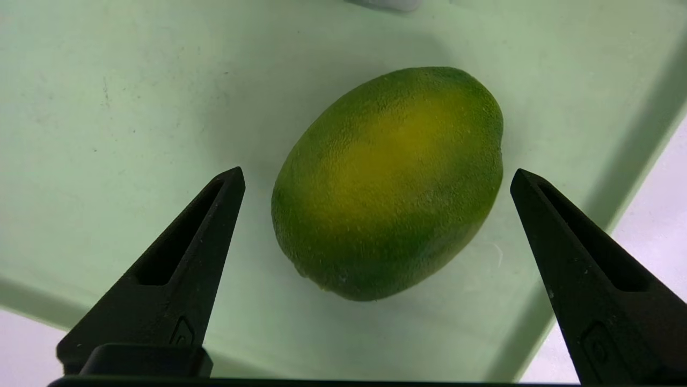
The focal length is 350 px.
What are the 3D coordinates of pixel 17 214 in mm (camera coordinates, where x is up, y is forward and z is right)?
(-9, 178, -170)

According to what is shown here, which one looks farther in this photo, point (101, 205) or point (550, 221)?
point (101, 205)

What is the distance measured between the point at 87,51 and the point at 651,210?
0.834 ft

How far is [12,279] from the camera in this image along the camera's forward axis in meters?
0.190

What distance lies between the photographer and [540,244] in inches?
3.89

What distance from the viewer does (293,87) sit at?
0.147 m

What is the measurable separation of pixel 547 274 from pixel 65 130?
0.206 metres

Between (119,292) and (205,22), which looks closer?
(119,292)

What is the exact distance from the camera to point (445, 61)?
0.138m

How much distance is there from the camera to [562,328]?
3.44 inches

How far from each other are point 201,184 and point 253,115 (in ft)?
0.138

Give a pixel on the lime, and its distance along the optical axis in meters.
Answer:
[388,182], 0.093 meters

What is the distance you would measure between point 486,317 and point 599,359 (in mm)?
99

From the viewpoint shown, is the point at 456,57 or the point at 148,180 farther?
the point at 148,180

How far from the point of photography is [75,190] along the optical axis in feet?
0.561

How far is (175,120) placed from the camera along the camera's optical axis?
15.6 cm

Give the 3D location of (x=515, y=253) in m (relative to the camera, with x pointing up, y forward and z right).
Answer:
(-0.026, 0.158, 0.077)

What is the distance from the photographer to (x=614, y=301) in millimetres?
69
